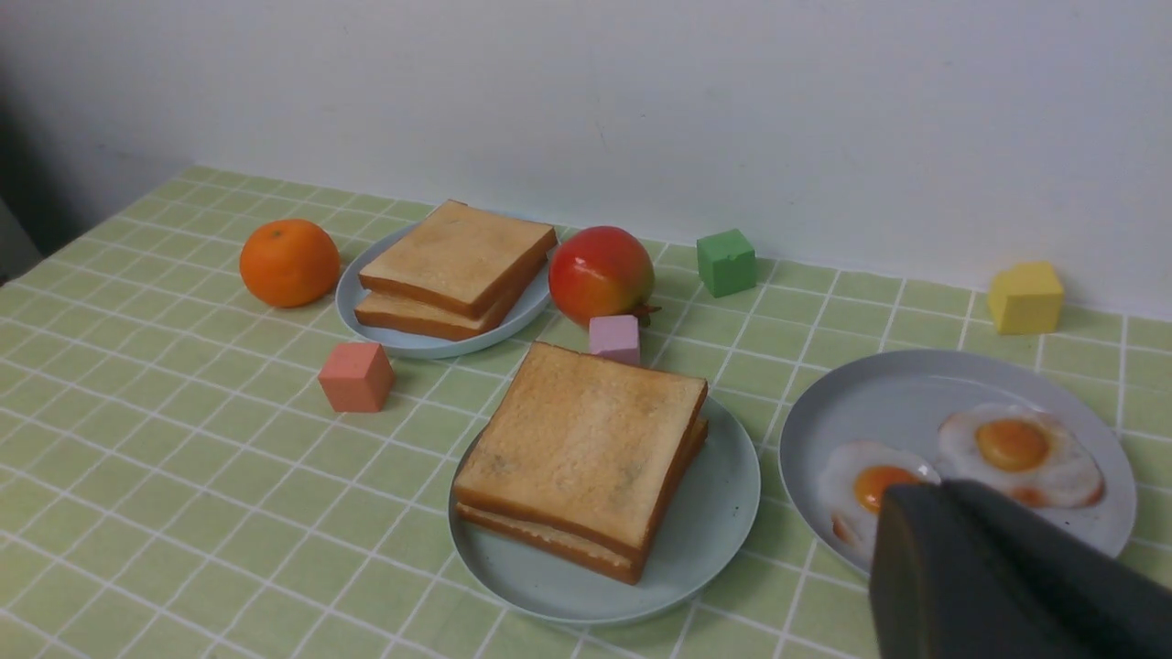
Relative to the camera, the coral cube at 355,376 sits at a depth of 0.58 metres.
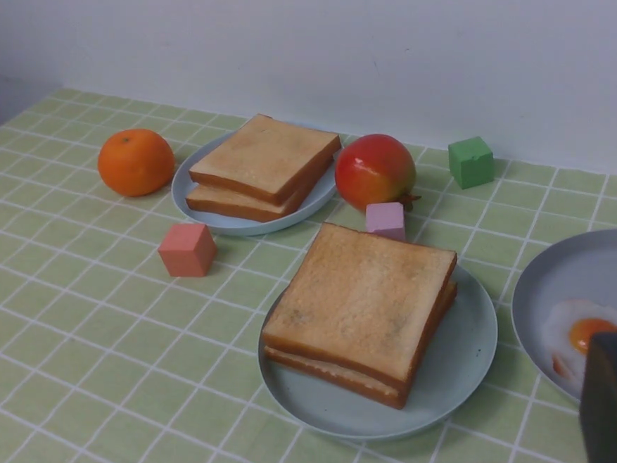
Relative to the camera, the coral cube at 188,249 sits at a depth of 0.58 metres.
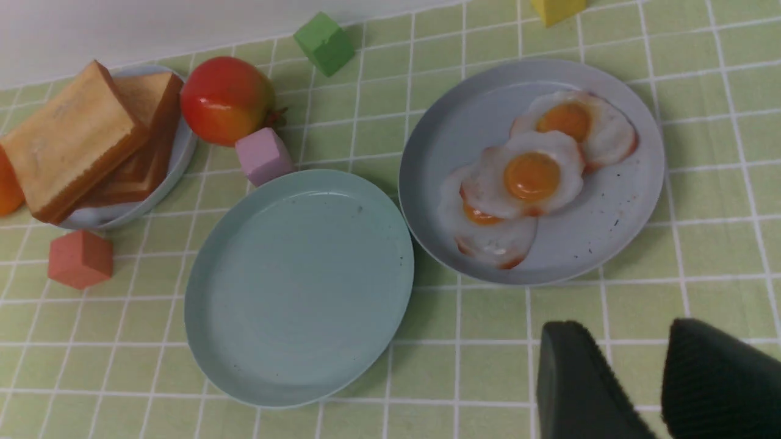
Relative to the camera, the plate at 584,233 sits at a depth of 0.38 metres.
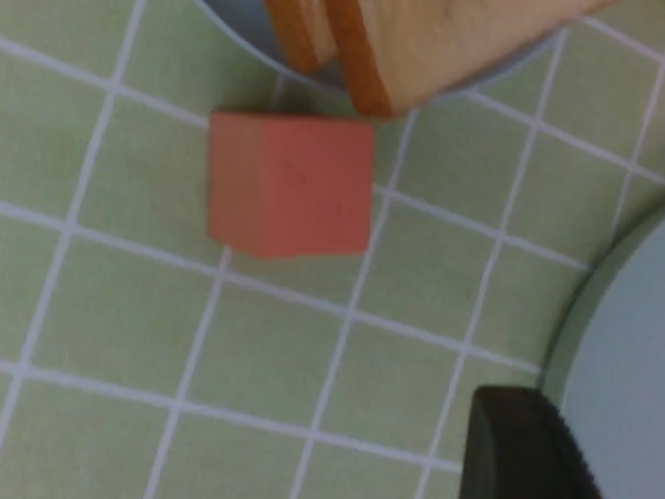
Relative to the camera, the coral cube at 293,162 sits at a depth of 0.26 metres.
